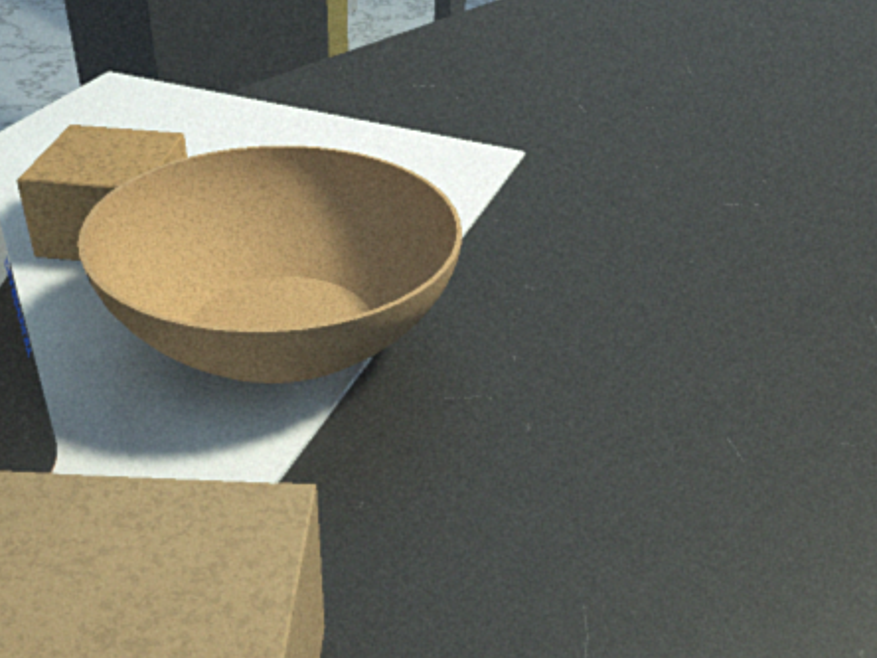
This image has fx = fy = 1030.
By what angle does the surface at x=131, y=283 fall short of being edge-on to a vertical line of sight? 39°
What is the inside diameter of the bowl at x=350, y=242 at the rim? 154 millimetres
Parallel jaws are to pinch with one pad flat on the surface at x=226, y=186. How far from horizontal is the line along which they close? 25°
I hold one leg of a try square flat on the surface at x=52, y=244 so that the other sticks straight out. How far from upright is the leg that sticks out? 90°
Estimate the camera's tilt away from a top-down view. 55°
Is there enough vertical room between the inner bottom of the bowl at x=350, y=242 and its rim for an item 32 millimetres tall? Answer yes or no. yes
